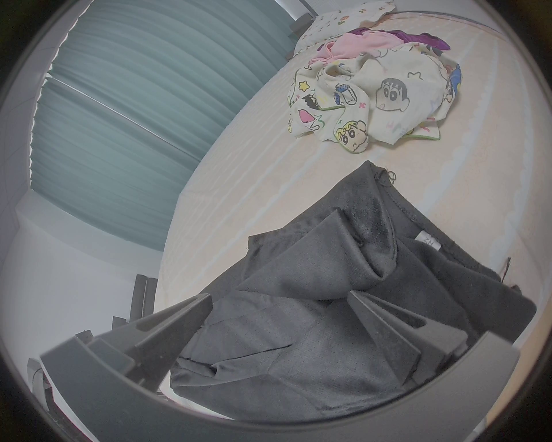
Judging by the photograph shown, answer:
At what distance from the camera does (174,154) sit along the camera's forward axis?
1.25 m

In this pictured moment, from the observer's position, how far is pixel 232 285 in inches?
8.26

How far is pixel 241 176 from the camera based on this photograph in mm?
359

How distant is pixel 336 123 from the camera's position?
6.70 inches

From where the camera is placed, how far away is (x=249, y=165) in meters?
0.35

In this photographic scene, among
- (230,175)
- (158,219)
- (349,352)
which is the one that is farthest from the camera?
(158,219)

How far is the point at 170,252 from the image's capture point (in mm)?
648

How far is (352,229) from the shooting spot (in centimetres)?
11.9

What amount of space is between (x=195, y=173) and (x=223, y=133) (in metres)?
0.38

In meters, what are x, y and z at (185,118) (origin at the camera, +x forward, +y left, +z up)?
(1.075, 0.831, 0.950)

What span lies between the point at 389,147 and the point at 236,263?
0.27 m

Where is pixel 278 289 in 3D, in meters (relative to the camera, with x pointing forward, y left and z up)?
(0.141, -0.003, -0.068)

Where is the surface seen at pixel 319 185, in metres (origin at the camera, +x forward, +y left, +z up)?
(0.184, -0.056, 0.046)

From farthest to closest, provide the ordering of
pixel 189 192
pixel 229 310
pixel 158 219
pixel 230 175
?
pixel 158 219 > pixel 189 192 > pixel 230 175 > pixel 229 310

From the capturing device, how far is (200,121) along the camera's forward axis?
1.14 meters

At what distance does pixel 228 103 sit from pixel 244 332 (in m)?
1.61

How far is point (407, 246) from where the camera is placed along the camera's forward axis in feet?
0.30

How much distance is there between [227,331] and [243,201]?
22.9cm

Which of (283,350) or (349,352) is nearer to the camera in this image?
(349,352)

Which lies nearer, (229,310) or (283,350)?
(283,350)

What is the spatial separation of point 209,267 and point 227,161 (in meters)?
0.39

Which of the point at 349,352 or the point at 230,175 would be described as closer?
the point at 349,352

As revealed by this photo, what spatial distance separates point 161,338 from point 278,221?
0.597ft
